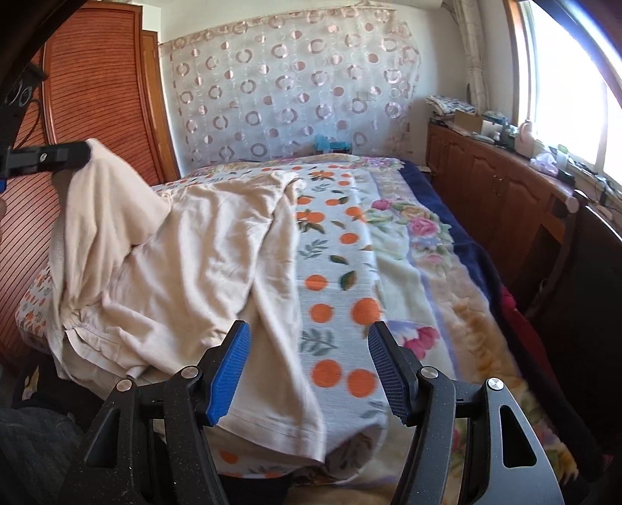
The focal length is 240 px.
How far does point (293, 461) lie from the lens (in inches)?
5.75

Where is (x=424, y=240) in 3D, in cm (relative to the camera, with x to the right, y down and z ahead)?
(40.4, -8.8, 77.1)

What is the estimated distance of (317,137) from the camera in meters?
1.992

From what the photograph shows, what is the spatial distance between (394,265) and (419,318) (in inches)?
7.24

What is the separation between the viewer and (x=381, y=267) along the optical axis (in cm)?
69.6

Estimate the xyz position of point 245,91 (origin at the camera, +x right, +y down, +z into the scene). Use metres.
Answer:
(-0.566, -1.573, 1.714)

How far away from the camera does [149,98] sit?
962 millimetres

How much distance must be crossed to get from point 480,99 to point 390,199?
1.458 m

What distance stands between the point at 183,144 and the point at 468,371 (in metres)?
2.750

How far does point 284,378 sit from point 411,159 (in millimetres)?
2361

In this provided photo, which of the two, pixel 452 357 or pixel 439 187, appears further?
pixel 439 187

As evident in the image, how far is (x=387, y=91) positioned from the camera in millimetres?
1619

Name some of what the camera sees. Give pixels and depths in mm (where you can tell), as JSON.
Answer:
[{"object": "bed", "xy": [393, 272], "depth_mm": 674}, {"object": "floral blanket", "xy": [424, 249], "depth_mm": 738}, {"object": "orange-print sheet", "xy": [331, 272], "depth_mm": 290}, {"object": "beige garment", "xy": [202, 249]}, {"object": "wooden wardrobe door", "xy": [97, 89]}]

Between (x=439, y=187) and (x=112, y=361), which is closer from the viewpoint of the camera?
(x=112, y=361)

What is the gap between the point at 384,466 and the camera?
0.852 feet

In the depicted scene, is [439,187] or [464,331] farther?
[439,187]

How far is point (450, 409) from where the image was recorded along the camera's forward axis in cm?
5.5

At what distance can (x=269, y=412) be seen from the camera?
16.6 centimetres
